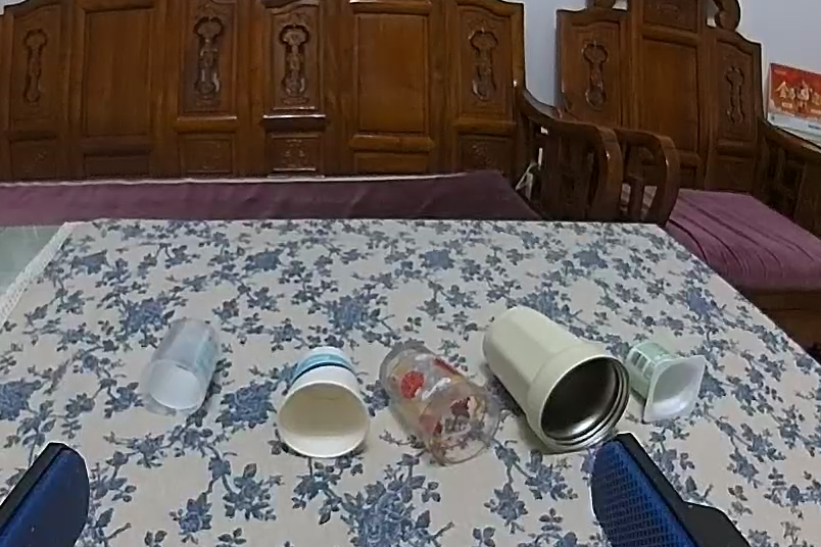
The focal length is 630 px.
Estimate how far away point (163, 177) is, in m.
1.580
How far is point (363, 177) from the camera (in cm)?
157.7
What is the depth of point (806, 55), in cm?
155.6
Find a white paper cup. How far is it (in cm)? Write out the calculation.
Pixel: (323, 414)
Edges: (305, 356), (333, 457)
Size in the image = sqrt((333 - 305)^2 + (457 - 356)^2) = 105 px
Actual size ≈ 8.6 cm
Depth = focal length * actual size / size in the image = 630 * 8.6 / 105 = 51.6 cm
